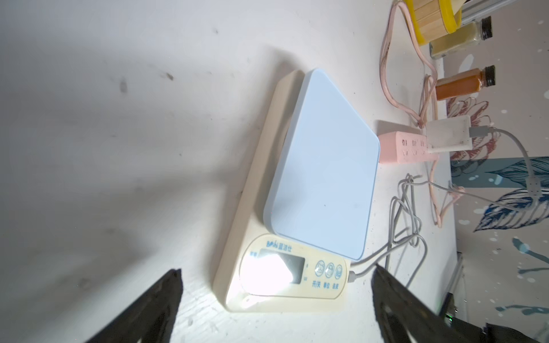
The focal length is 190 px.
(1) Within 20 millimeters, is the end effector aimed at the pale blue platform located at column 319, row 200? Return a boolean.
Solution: false
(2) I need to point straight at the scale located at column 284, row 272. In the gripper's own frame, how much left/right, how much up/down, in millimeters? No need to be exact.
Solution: right 8 millimeters and down 39 millimeters
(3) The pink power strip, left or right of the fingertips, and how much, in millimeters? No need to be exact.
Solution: right 190 millimeters
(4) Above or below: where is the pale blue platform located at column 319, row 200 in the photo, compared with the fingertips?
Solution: above
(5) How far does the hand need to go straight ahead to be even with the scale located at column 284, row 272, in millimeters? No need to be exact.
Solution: 31 millimeters
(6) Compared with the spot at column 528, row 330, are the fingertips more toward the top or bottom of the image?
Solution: top
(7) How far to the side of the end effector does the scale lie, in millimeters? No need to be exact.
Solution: right 8 millimeters
